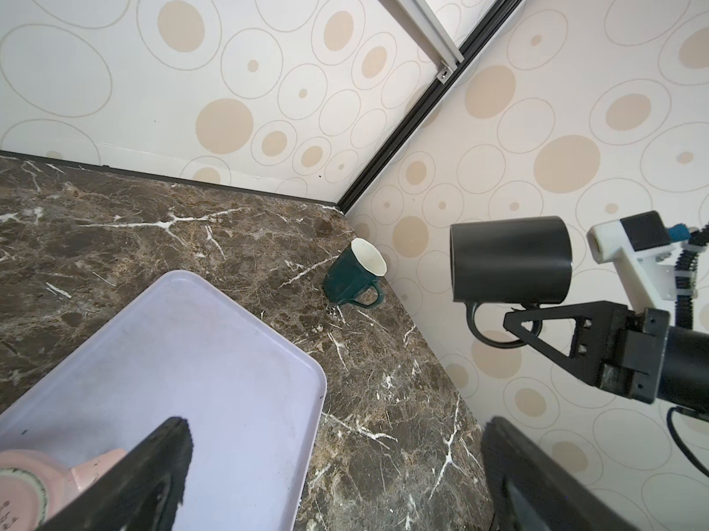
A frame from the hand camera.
[request] If a tracker's offset is estimated x minus true x (rightward positive), and it put the estimate on the green mug at (x=355, y=271) when the truth was the black mug at (x=512, y=257), is the offset positive or negative? Answer in JSON.
[reply] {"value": "negative"}
[request] Suppose the image were accidentally flipped top-to-bottom. On which side of centre would the black mug at (x=512, y=257) then be, right or left? Answer in JSON.
[reply] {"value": "right"}
[request] With depth measured from the camera, does `depth(the green mug at (x=355, y=271)) > depth(the black mug at (x=512, y=257))` hold? Answer in JSON.
[reply] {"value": "yes"}
[request] Which wording, farther from or closer to, turns 'the black mug at (x=512, y=257) is ___ the lens than the green mug at (x=355, y=271)' into a correct statement? Answer in JSON.
[reply] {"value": "closer to"}
